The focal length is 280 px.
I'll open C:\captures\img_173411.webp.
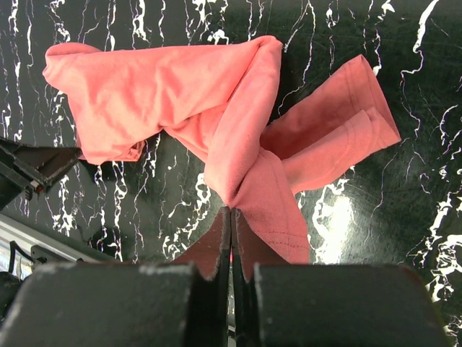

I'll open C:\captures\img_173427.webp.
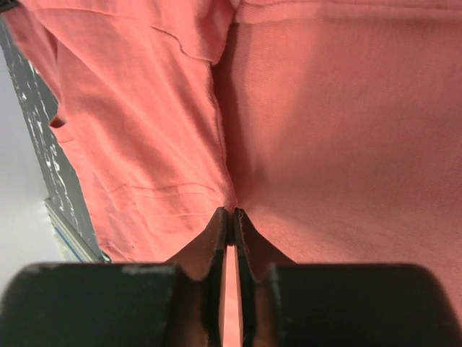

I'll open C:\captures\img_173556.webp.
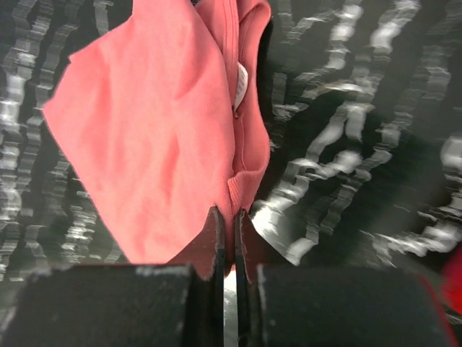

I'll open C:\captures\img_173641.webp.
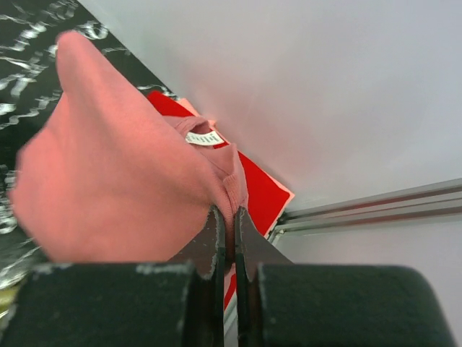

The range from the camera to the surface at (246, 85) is 34.6 centimeters.
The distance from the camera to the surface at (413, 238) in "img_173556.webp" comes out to 25.7 centimeters.
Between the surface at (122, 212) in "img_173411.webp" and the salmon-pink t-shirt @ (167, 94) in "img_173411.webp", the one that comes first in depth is the salmon-pink t-shirt @ (167, 94) in "img_173411.webp".
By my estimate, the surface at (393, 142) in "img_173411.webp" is 29.0 centimeters from the camera.
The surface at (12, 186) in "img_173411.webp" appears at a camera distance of 39.5 centimeters.
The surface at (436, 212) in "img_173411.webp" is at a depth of 30.0 centimeters.
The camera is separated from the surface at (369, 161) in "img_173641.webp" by 32.4 centimeters.
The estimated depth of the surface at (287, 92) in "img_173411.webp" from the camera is 33.9 centimeters.
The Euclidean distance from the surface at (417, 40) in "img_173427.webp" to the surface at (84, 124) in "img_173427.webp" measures 22.0 centimeters.
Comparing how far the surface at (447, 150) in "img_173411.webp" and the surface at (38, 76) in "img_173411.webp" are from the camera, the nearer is the surface at (447, 150) in "img_173411.webp".
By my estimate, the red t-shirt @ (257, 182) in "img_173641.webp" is 40.5 centimeters from the camera.
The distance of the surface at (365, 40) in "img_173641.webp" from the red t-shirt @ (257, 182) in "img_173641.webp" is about 22.3 centimeters.
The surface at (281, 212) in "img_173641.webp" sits 41.0 centimeters from the camera.
